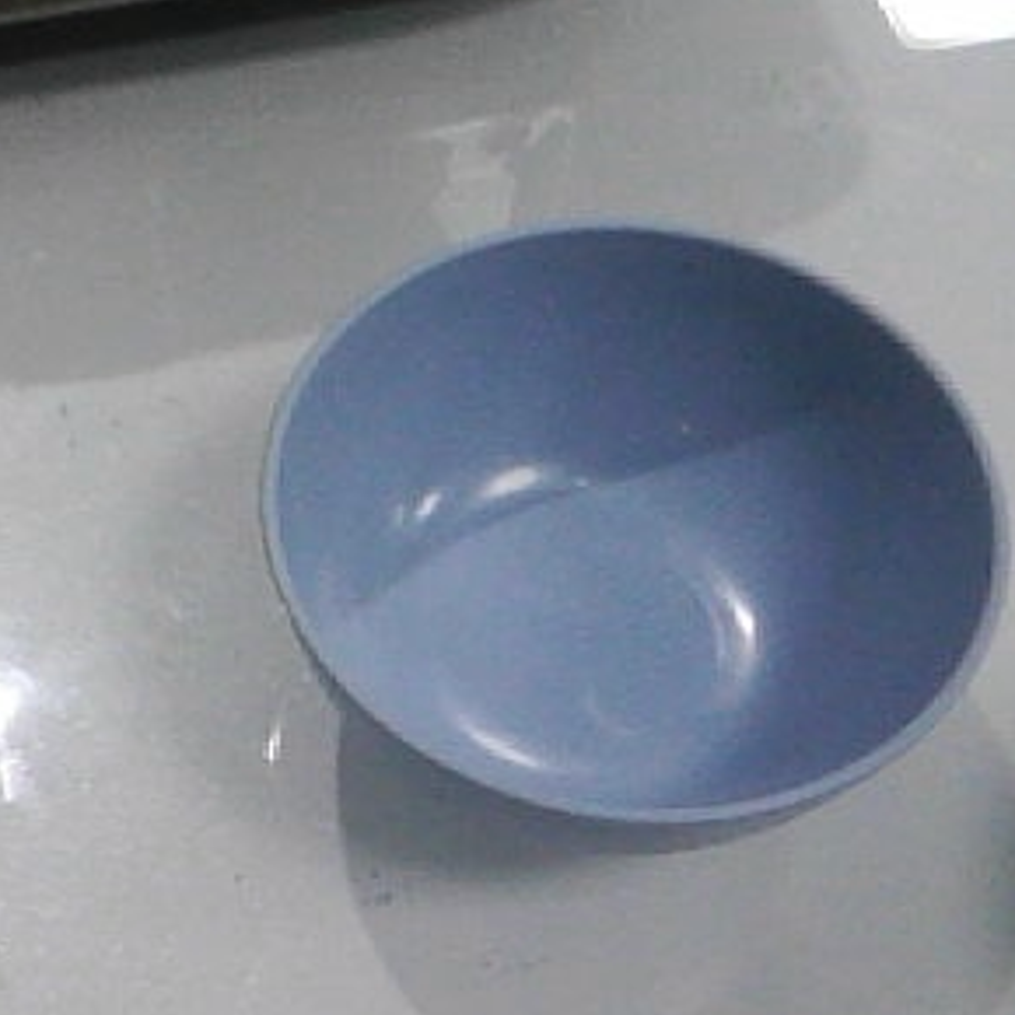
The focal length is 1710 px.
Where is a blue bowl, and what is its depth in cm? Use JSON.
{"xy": [635, 512], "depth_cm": 37.0}
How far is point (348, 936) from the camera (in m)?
0.332
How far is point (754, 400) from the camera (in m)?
0.354
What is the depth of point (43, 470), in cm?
38.5
